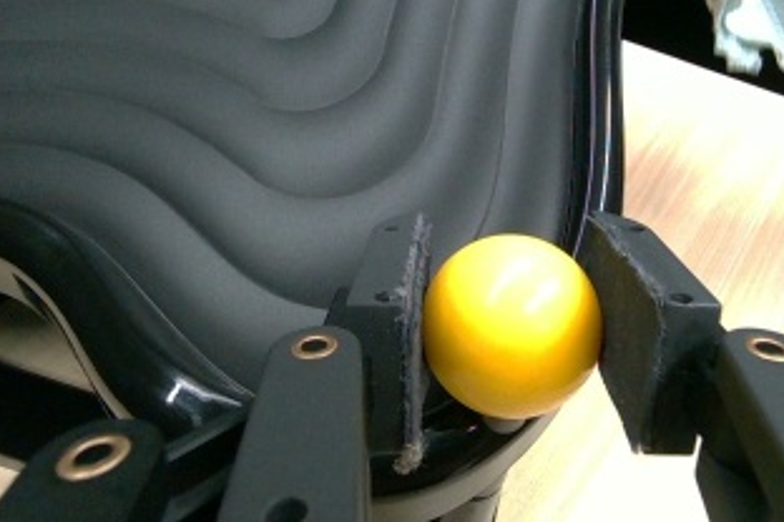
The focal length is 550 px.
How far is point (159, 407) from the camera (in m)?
0.088
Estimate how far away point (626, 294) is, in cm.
8.4
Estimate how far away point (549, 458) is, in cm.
21.7
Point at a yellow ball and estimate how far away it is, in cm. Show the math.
Location: (513, 307)
Opposite edges: (513, 237), (513, 417)
Size in the image = 417 - 237 = 180 px
True size: about 3.0 cm
Distance = focal length * true size / size in the image = 550 * 3.0 / 180 = 9.2 cm
